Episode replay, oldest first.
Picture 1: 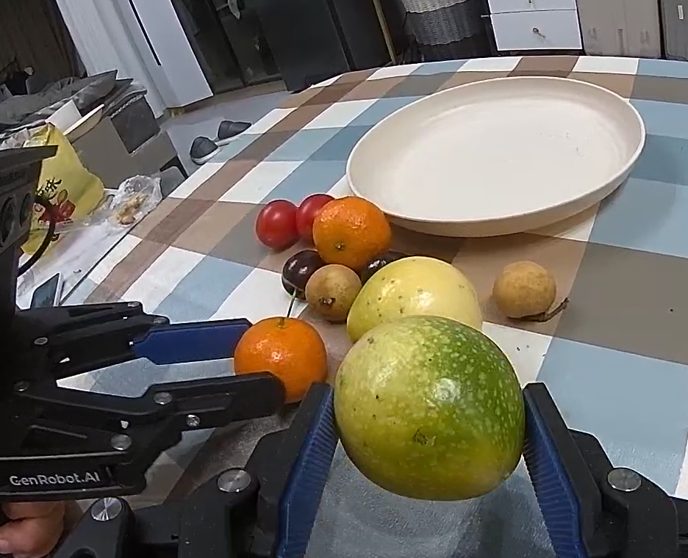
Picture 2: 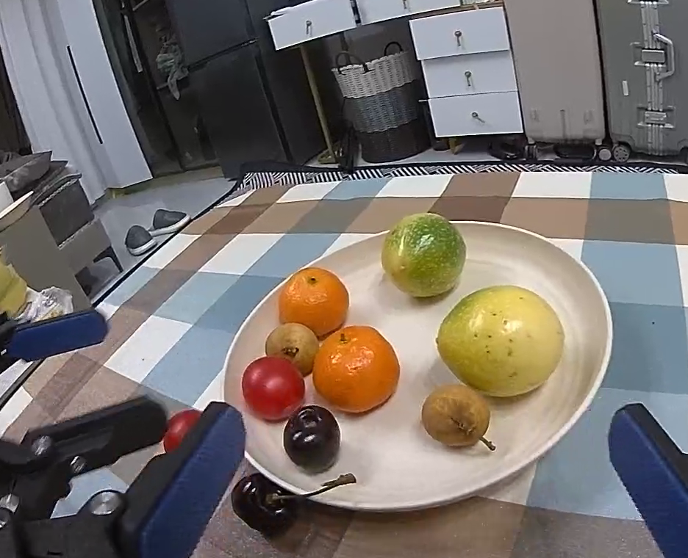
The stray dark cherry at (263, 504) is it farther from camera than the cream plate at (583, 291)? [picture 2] no
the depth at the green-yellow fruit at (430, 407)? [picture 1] 98 mm
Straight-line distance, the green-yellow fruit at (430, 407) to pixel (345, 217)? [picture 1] 179 mm
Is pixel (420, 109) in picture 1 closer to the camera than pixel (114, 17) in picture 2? yes
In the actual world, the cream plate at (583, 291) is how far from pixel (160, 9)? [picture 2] 3103 mm
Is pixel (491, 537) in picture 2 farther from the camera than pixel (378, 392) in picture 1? yes
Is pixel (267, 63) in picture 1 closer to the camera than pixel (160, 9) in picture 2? no
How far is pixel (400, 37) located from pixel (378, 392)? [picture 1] 2548 mm
